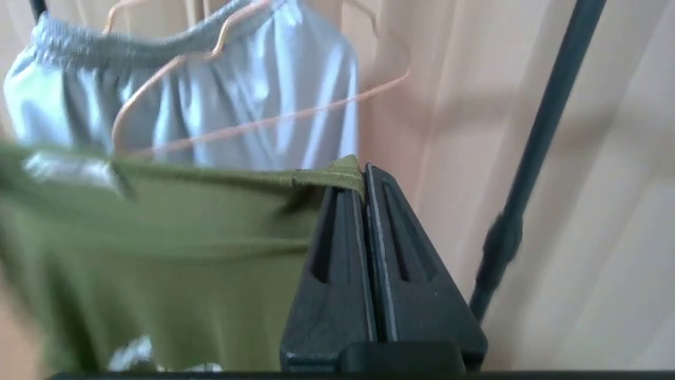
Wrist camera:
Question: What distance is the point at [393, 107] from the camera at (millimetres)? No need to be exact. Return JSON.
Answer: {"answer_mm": 570}

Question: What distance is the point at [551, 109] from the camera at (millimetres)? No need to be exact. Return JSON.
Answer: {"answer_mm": 300}

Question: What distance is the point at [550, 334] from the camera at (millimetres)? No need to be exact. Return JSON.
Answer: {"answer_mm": 708}

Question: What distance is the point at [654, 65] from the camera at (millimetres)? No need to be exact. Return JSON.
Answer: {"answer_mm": 442}

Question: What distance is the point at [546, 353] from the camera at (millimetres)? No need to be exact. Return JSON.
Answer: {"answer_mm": 736}

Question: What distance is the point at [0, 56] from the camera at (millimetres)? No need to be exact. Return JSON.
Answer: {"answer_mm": 762}

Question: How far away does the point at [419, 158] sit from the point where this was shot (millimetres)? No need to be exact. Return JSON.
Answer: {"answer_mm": 603}

